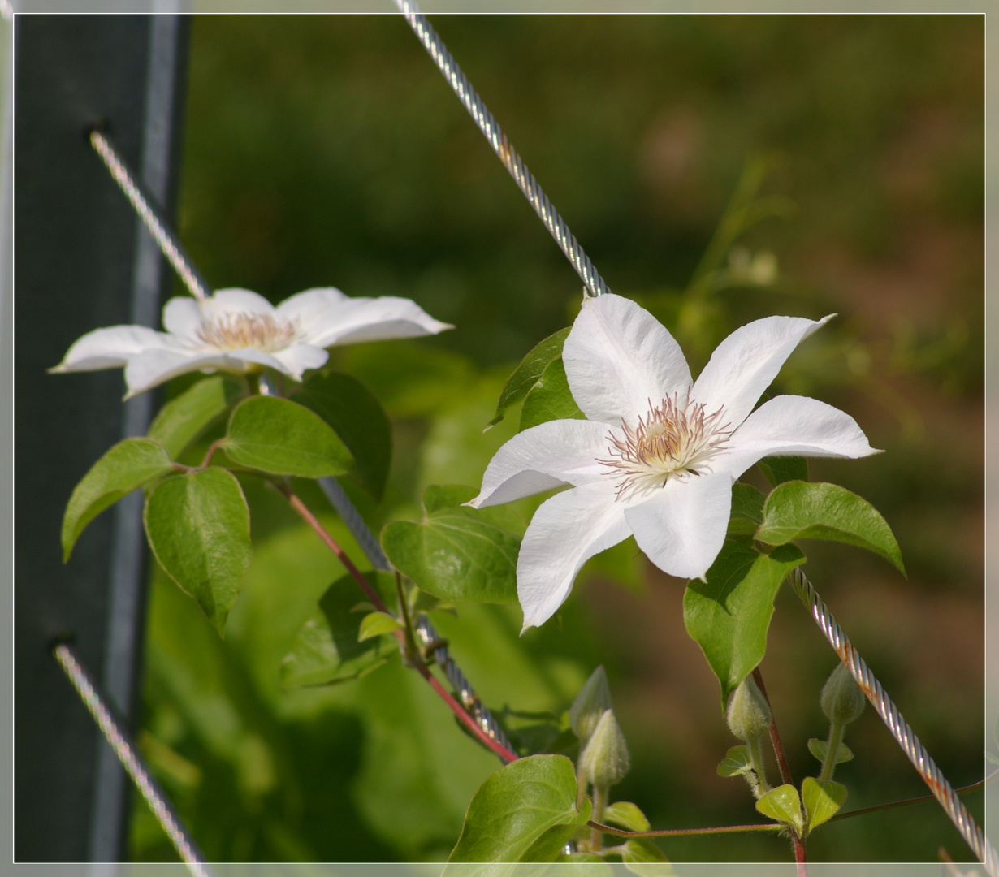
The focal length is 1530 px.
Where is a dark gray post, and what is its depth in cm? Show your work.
Pixel: (80, 411)
Endpoints: (62, 860), (98, 21)
Apparent size = √((98 − 62)² + (860 − 21)²) = 840 px
Real size ≈ 32.5 cm
Depth = focal length × real size ÷ apparent size = 1530 × 32.5 ÷ 840 = 59.2 cm
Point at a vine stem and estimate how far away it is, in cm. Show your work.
Pixel: (398, 634)
Endpoints: (280, 482), (503, 760)
Apparent size = √((503 − 280)² + (760 − 482)²) = 356 px
Real size ≈ 11.6 cm
Depth = focal length × real size ÷ apparent size = 1530 × 11.6 ÷ 356 = 49.9 cm
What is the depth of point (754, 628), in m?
0.40
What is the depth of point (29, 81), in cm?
55.4
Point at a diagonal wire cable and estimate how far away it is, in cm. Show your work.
Pixel: (150, 216)
Endpoints: (92, 130), (205, 298)
Apparent size = √((205 − 92)² + (298 − 130)²) = 202 px
Real size ≈ 7.2 cm
Depth = focal length × real size ÷ apparent size = 1530 × 7.2 ÷ 202 = 54.5 cm
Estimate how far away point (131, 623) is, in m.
0.62
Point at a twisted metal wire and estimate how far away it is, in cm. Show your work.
Pixel: (898, 723)
Endpoints: (793, 573), (997, 876)
Apparent size = √((997 − 793)² + (876 − 573)²) = 365 px
Real size ≈ 9.3 cm
Depth = focal length × real size ÷ apparent size = 1530 × 9.3 ÷ 365 = 39.0 cm
